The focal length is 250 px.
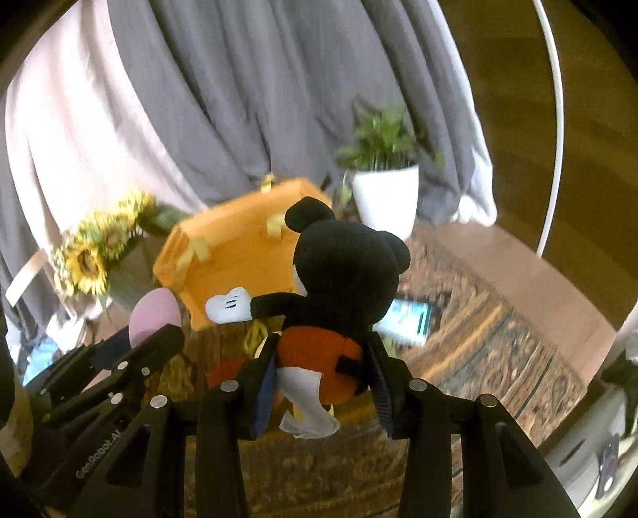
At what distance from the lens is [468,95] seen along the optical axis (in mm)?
356

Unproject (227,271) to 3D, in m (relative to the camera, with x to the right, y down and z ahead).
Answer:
(-0.146, -0.003, 0.356)

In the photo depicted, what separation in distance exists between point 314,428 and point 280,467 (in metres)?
0.18

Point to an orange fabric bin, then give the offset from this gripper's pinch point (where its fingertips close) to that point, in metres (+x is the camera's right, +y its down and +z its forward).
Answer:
(239, 255), offset (-0.123, -0.063, 0.218)

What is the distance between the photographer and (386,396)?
74mm

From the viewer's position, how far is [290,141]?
1.455 feet

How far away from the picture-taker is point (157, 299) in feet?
0.45

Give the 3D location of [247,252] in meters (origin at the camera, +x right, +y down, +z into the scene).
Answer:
(-0.111, -0.031, 0.348)

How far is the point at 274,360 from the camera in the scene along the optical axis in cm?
9.8

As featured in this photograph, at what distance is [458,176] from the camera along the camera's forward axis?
1.460ft

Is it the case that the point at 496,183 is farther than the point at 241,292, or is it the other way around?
the point at 496,183

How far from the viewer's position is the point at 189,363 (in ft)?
1.11

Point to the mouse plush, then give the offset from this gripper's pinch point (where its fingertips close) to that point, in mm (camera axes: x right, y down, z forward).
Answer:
(347, 263), offset (11, -42, -5)

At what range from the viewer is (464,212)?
502 millimetres

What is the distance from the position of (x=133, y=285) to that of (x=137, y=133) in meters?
0.35

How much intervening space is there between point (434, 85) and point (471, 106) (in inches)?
4.48

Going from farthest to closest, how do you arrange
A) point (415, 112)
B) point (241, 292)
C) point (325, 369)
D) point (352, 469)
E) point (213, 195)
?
point (213, 195) → point (415, 112) → point (352, 469) → point (241, 292) → point (325, 369)

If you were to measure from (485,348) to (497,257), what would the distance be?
0.23m

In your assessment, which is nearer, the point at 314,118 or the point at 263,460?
the point at 263,460
